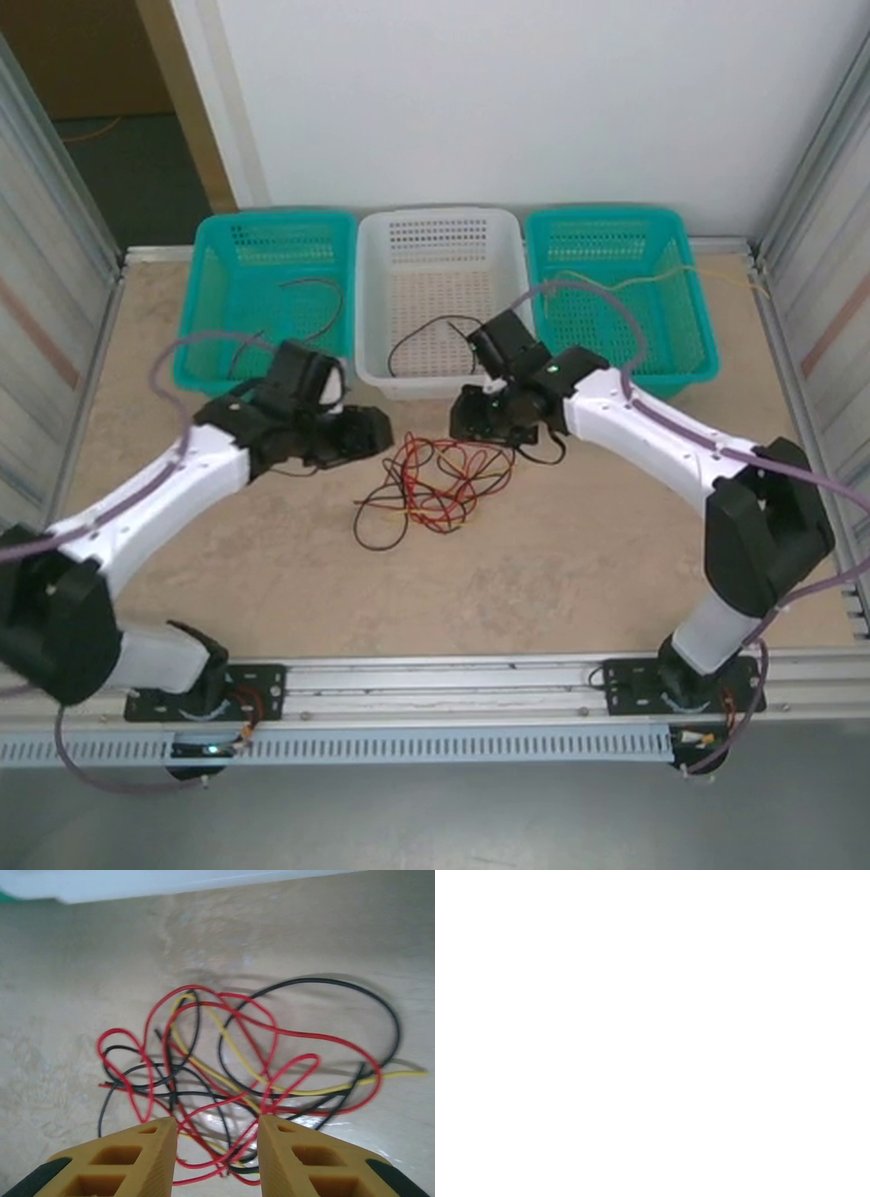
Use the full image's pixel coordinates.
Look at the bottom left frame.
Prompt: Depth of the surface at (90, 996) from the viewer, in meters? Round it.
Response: Approximately 0.27 meters.

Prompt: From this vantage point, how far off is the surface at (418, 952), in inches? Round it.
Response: That's 6 inches.

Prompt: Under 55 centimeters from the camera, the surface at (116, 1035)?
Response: Yes.

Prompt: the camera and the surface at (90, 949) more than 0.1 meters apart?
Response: Yes.

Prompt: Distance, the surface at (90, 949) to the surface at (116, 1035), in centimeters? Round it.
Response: 9 centimeters

